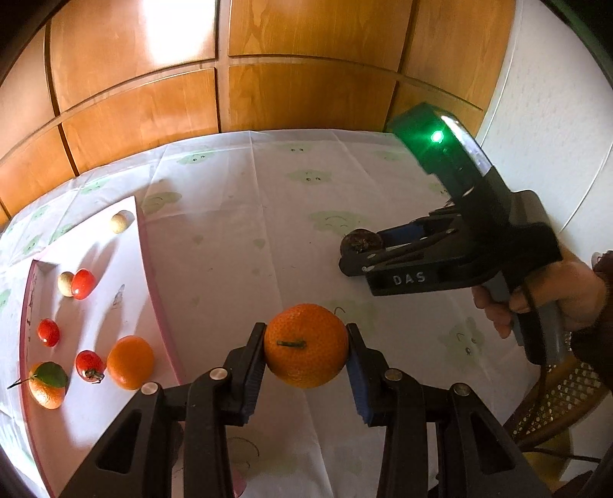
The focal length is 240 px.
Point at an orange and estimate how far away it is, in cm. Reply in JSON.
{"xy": [305, 339], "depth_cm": 9.3}
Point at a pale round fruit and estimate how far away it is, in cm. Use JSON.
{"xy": [120, 222], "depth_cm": 20.4}
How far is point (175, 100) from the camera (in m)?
0.313
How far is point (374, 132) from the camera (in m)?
0.474
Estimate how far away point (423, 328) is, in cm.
18.9
